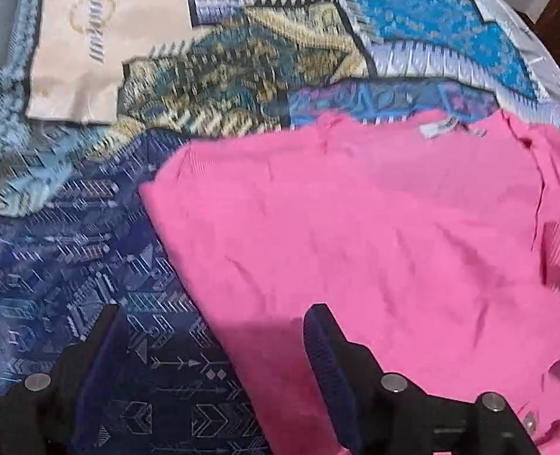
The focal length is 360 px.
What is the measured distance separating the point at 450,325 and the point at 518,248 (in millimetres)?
66

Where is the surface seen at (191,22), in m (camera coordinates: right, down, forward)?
(-0.082, -0.208, 0.314)

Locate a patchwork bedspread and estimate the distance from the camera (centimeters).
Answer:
(109,88), 28.6 centimeters

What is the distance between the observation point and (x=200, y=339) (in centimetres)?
15.0

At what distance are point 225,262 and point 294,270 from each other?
30 millimetres

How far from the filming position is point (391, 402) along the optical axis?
7.4cm

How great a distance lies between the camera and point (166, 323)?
15.2 centimetres

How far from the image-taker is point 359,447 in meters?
0.067

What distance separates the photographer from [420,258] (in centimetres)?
16.3

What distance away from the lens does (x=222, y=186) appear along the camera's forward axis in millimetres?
168

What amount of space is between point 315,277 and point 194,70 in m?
0.212

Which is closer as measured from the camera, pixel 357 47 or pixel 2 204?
pixel 2 204

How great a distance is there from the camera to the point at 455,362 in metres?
0.144

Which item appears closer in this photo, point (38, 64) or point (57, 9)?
point (38, 64)

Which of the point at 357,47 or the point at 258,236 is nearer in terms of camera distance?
the point at 258,236

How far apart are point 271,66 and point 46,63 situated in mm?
205

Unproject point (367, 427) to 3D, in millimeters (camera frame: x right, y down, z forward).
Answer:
(21, 44, 70)

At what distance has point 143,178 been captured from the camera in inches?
7.53
